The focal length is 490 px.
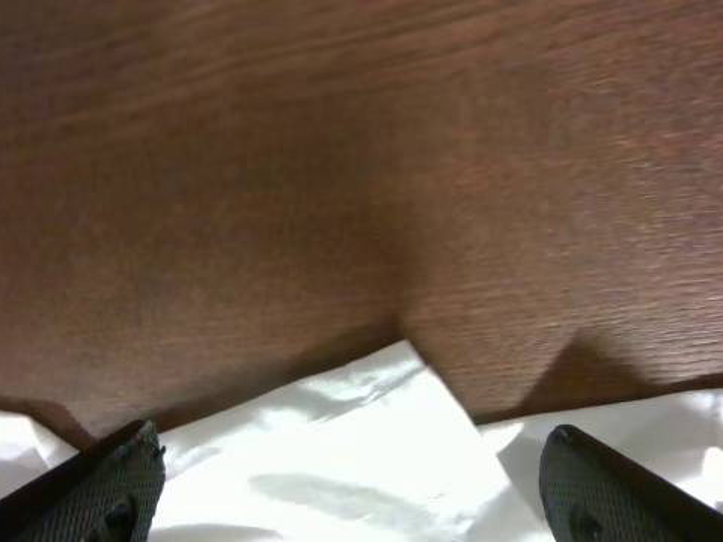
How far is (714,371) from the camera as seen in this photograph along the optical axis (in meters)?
0.135

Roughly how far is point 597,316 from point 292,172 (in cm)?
9.9

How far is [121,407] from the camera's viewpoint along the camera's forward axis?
0.168 m

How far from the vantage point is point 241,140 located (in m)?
0.152

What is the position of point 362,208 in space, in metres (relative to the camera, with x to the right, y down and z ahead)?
(0.000, -0.019, 0.148)

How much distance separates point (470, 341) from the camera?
0.478 feet

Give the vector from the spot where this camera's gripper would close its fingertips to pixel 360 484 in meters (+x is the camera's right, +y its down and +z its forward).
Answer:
(0.002, 0.033, 0.060)

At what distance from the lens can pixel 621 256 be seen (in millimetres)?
137

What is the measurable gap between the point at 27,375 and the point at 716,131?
0.232 meters

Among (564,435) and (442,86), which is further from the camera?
(442,86)

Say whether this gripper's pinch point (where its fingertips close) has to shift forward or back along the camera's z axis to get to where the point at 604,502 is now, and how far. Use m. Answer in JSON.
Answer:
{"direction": "back", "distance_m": 0.021}

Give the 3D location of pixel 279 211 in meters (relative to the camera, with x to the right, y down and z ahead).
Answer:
(-0.026, -0.019, 0.152)

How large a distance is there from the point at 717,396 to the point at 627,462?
81mm

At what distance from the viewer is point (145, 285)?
0.533 feet

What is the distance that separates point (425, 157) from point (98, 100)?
0.360ft

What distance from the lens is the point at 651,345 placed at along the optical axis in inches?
5.41

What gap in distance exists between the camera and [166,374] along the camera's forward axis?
0.164 metres

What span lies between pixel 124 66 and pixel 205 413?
117 mm

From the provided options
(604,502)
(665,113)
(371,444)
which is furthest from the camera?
(371,444)

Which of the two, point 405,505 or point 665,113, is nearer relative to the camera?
point 665,113

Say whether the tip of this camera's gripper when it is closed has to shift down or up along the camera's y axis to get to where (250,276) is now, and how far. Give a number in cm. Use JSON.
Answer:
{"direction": "up", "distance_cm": 3.3}

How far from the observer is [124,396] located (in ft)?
0.550

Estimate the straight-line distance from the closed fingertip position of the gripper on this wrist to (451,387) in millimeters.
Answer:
60

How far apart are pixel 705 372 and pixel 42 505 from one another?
0.507 ft

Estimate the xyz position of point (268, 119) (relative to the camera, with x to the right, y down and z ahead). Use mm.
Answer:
(-29, -47, 150)

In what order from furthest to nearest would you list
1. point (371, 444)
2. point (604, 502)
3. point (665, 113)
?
point (371, 444), point (665, 113), point (604, 502)
